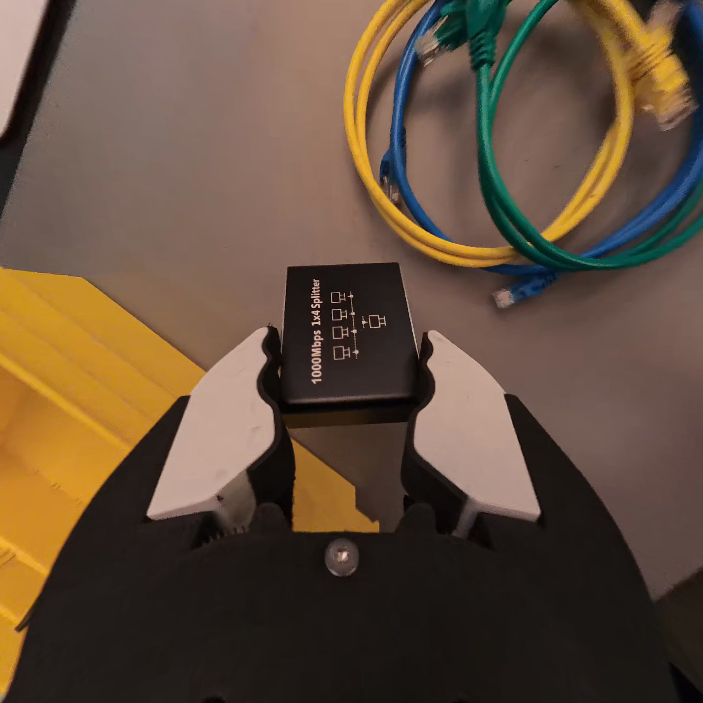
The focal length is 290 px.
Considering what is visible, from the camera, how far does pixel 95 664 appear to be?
0.129ft

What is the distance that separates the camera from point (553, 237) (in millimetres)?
165

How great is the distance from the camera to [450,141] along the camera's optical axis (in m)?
0.178

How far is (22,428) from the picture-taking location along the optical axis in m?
0.259

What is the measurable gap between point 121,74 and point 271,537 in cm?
28.1

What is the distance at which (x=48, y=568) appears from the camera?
0.744ft

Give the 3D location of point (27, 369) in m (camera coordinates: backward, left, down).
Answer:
(-0.128, 0.140, 0.008)

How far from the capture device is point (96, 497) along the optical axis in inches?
2.48

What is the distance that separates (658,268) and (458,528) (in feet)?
0.726

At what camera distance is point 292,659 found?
4.0cm

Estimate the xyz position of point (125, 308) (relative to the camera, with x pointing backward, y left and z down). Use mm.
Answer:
(-225, 172, -32)

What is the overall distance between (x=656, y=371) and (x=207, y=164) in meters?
0.327

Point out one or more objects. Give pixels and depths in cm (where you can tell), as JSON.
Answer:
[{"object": "yellow cord", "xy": [353, 125]}, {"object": "blue cord", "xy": [397, 114]}, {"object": "green cord", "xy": [485, 152]}, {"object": "black switch box", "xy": [376, 353], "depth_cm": 13.1}]

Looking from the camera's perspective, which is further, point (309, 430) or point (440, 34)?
point (309, 430)

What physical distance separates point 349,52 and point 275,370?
193 millimetres

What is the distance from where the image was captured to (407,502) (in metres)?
0.237

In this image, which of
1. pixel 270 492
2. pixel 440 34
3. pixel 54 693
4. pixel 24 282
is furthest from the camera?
pixel 24 282

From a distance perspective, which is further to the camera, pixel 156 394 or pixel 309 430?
pixel 309 430
